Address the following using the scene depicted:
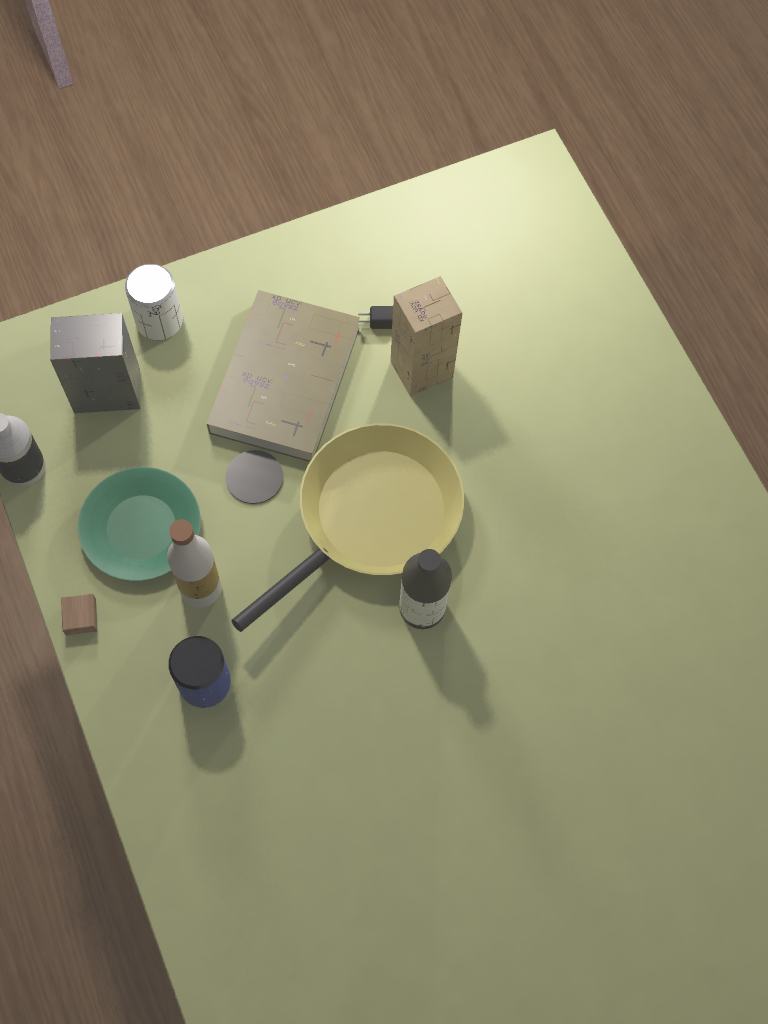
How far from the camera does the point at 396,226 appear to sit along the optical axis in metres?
2.133

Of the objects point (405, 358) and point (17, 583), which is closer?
point (405, 358)

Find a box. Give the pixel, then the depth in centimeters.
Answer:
(425, 335), 185.6 centimeters

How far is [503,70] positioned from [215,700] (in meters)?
2.027

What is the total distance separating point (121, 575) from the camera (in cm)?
187.7

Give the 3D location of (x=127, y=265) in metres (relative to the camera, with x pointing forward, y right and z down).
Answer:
(2.993, -0.587, -0.564)

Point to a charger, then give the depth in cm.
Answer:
[379, 317], 203.6 cm

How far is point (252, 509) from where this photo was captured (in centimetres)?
194.1

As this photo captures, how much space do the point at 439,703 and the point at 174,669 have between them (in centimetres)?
37.5

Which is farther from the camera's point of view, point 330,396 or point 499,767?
point 330,396

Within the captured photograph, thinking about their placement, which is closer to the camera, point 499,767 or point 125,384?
point 499,767

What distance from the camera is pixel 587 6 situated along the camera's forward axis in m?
3.305

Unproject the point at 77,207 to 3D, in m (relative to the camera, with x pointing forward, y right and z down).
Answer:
(3.050, -0.715, -0.710)

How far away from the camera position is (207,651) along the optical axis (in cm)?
174.5

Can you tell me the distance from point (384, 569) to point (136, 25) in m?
1.981

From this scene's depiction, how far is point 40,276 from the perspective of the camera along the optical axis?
9.770 feet

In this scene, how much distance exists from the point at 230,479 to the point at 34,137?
1.563 meters

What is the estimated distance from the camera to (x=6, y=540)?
2.736 m

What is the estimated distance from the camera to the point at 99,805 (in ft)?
8.318
